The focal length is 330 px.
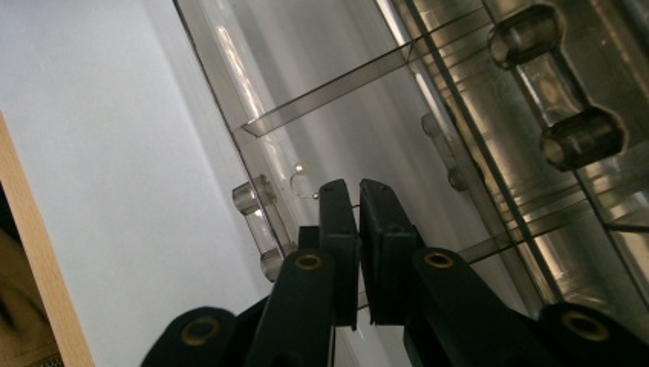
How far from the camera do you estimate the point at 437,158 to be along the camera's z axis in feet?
0.514

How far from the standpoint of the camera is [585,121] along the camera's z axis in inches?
2.64

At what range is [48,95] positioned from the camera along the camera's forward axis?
174 mm

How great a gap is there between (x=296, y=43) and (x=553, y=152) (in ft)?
0.430

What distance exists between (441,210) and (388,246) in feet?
0.298

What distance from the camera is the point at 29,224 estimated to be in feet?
0.627

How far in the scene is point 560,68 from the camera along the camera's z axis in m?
0.069

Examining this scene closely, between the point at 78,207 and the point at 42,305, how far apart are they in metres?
0.111

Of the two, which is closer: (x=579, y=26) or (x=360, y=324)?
(x=579, y=26)

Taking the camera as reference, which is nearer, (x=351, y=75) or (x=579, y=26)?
(x=579, y=26)

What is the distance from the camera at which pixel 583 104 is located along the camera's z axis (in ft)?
0.224

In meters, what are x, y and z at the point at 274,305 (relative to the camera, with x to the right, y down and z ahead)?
(-0.009, 0.021, 0.058)

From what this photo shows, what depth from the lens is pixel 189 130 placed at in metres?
0.167

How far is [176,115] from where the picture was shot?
0.168 meters

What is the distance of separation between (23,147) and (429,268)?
0.211 meters

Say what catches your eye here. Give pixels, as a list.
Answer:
- small shiny ring (299, 181)

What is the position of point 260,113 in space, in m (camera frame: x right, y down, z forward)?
(-0.031, -0.034, 0.165)
